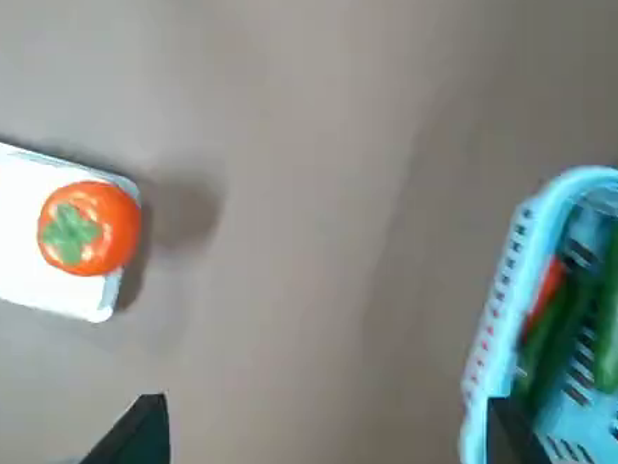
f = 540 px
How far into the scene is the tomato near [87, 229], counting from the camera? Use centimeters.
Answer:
47.3cm.
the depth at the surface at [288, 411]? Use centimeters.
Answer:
57.7cm.
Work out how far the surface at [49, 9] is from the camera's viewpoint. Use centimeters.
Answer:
56.3cm.
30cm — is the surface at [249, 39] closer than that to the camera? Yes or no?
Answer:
No.
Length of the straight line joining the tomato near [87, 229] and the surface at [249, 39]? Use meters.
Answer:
0.241m.
